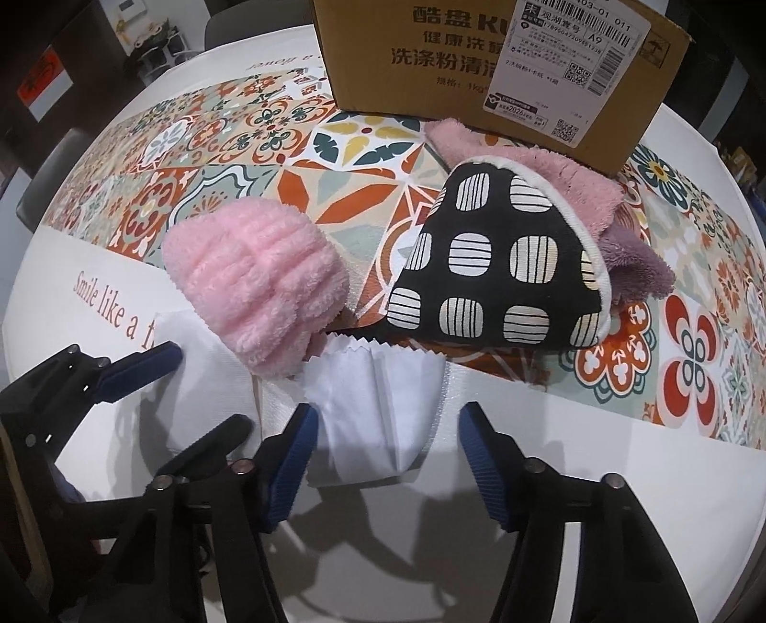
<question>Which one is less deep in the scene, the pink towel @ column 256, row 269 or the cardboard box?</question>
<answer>pink towel</answer>
